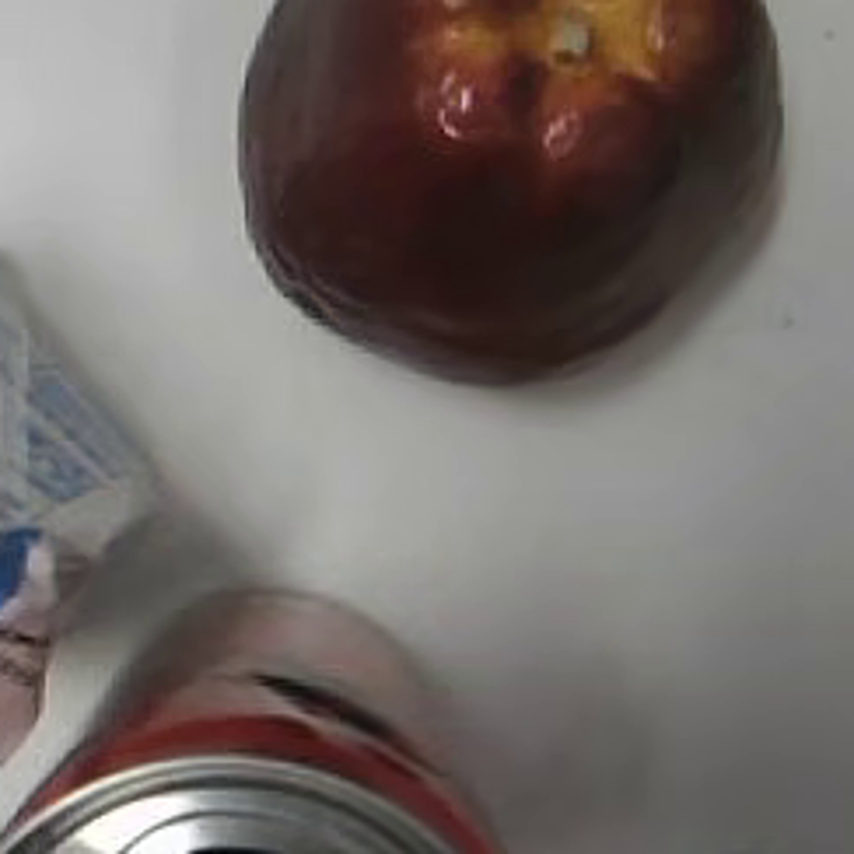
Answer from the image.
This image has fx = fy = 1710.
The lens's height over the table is 28.0 centimetres.
